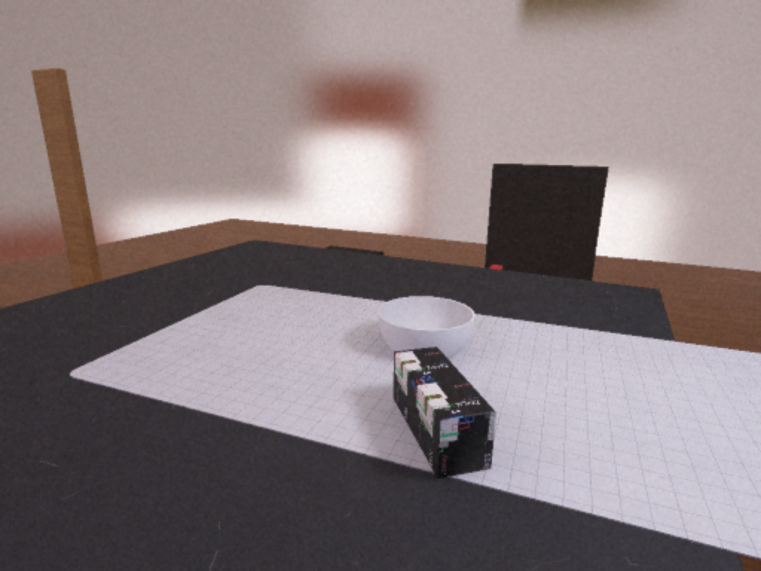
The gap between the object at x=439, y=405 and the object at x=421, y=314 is 5 cm.
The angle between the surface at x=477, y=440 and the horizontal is 90 deg.
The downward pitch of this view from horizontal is 17 deg.
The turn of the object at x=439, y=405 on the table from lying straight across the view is 75 deg.
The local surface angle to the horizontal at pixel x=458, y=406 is 0 deg.
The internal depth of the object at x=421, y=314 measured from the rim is 4 cm.
